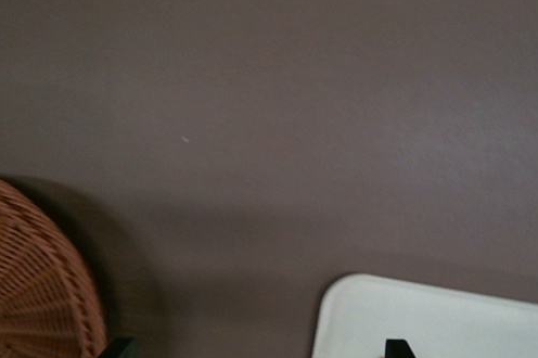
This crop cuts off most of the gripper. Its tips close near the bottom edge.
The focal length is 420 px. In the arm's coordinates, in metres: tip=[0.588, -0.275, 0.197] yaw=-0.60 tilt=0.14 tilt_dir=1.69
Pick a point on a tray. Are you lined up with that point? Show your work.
Tray: at (510, 346)
Where the gripper would land: (302, 257)
Error right in the picture ≈ 0.173 m
Error up in the picture ≈ -0.074 m
Picture right, in the arm's axes = (cos(yaw), sin(yaw)) = (cos(-0.60), sin(-0.60)) = (0.825, -0.565)
Picture up, in the arm's axes = (-sin(yaw), cos(yaw)) = (0.565, 0.825)
Move = error right × picture right + error up × picture up = 0.173 × (0.825, -0.565) + (-0.074) × (0.565, 0.825) = (0.101, -0.159) m
Goal = tip + move = (0.588, -0.275) + (0.101, -0.159) = (0.689, -0.434) m
Length of the move = √(0.101² + (-0.159)²) = 0.188 m
Lined up (within 0.02 m)? 0.188 ≥ 0.02, so no
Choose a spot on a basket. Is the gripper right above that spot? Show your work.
Basket: at (11, 314)
Where the gripper would land: (302, 257)
Error right in the picture ≈ -0.256 m
Error up in the picture ≈ -0.049 m
Picture right, in the arm's axes = (cos(yaw), sin(yaw)) = (cos(-0.60), sin(-0.60)) = (0.825, -0.565)
Picture up, in the arm's axes = (-sin(yaw), cos(yaw)) = (0.565, 0.825)
Move = error right × picture right + error up × picture up = -0.256 × (0.825, -0.565) + (-0.049) × (0.565, 0.825) = (-0.239, 0.104) m
Goal = tip + move = (0.588, -0.275) + (-0.239, 0.104) = (0.349, -0.171) m
Length of the move = √((-0.239)² + 0.104²) = 0.261 m
Lined up (within 0.02 m)? 0.261 ≥ 0.02, so no
